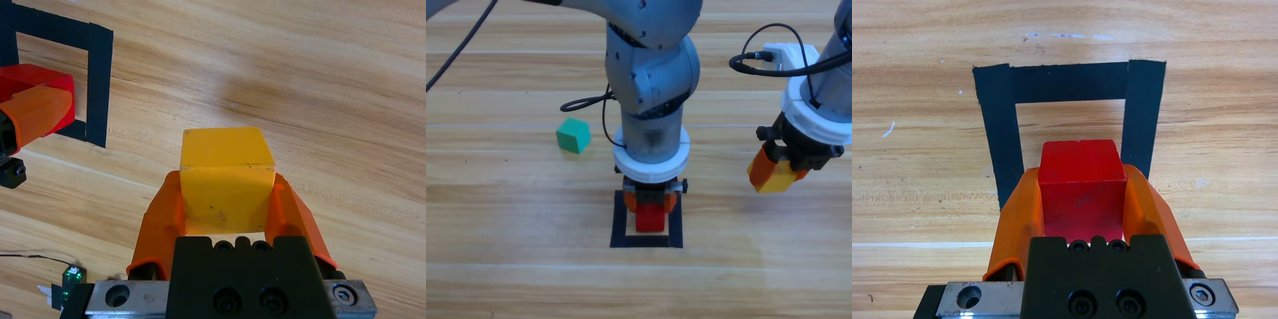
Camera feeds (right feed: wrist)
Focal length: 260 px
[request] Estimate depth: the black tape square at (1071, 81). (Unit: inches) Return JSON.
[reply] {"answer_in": 5.6}
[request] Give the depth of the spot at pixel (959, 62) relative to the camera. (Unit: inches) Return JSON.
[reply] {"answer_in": 5.4}
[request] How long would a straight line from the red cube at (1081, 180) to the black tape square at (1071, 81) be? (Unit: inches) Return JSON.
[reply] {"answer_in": 2.3}
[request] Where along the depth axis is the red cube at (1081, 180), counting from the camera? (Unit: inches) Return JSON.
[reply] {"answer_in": 4.5}
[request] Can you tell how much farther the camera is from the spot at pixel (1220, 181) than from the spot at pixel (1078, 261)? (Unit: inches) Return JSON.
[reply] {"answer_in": 4.0}
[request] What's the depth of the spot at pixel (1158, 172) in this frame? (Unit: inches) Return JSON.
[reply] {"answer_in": 6.7}
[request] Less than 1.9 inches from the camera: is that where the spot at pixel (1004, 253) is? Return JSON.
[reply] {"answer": false}
